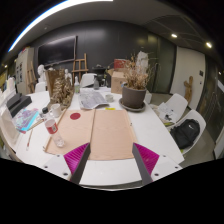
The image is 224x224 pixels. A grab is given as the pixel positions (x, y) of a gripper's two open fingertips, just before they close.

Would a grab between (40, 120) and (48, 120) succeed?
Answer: No

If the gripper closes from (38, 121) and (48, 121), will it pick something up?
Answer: No

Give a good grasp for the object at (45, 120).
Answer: [[40, 115], [52, 114]]

